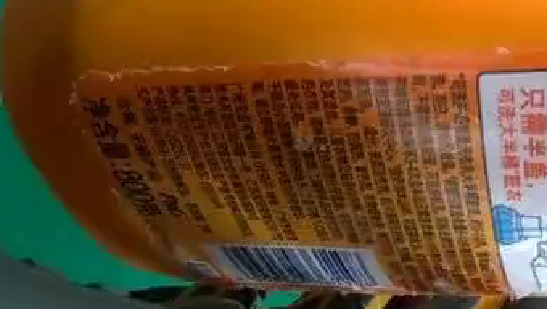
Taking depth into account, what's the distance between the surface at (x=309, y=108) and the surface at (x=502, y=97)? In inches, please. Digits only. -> 1.1
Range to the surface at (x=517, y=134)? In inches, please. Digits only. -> 3.5
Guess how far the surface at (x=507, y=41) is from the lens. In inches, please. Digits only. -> 3.4
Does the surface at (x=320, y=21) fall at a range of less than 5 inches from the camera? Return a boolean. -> true
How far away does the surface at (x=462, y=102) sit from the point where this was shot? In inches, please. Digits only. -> 3.6
